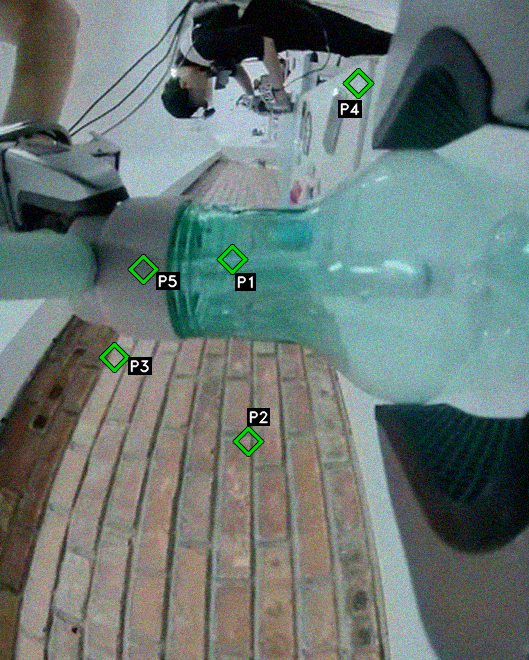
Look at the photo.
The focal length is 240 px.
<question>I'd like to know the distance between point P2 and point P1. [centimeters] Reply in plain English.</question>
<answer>Close to 42.4 cm.</answer>
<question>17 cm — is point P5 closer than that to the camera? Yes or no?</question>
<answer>Yes</answer>
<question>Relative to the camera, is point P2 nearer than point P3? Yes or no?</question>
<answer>Yes</answer>
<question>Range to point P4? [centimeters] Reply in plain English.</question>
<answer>Point P4 sits about 28.2 cm away.</answer>
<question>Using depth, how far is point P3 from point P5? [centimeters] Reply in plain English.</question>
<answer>56.2 cm or so.</answer>
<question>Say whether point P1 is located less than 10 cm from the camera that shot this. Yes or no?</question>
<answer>Yes</answer>
